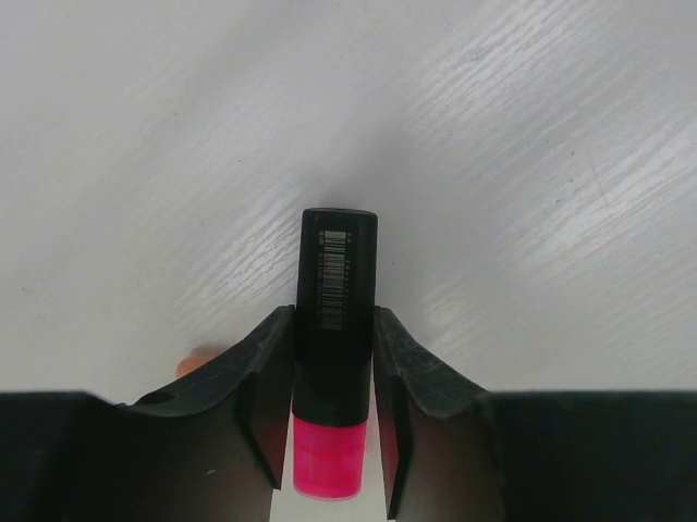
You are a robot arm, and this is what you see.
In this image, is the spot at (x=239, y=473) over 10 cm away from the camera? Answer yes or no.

no

